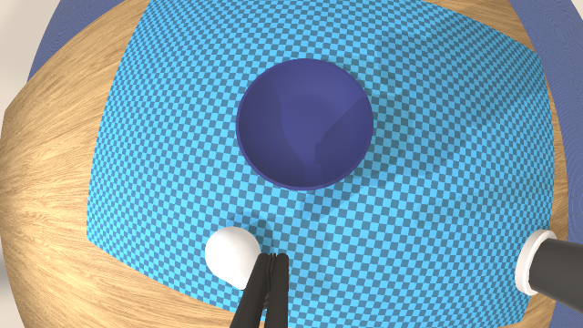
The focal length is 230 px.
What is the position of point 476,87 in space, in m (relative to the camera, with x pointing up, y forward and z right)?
(0.091, 0.202, 0.222)

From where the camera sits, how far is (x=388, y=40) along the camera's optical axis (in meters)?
0.221

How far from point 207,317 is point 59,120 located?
46.0 cm

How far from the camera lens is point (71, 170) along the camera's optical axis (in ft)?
0.873

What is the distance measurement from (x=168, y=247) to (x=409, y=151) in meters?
0.282

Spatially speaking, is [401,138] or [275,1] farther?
[275,1]

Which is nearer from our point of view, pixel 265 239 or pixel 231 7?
pixel 265 239

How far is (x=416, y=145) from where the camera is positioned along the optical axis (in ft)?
0.676

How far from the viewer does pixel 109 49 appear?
0.282 m

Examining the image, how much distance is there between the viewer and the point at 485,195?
0.621ft

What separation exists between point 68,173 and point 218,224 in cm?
32.0

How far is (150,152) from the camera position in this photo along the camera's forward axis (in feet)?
0.795

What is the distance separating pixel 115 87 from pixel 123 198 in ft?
0.563

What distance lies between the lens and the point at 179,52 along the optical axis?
0.253 meters

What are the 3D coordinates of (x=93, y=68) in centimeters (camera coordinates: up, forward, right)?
(17.4, 28.4, -36.2)

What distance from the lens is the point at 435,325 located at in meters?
0.180
